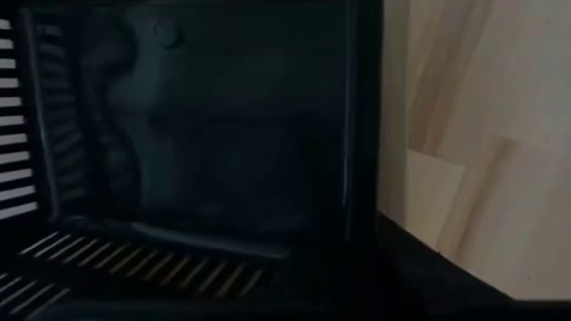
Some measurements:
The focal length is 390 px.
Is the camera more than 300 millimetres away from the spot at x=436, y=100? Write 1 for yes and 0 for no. 0
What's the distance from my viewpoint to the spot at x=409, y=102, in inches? 9.6 inches
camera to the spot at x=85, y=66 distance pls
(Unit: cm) 30.3 centimetres
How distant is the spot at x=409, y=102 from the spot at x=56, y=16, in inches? 10.3 inches
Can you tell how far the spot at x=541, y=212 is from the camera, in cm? 23.0 centimetres
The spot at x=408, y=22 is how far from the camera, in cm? 23.5 centimetres
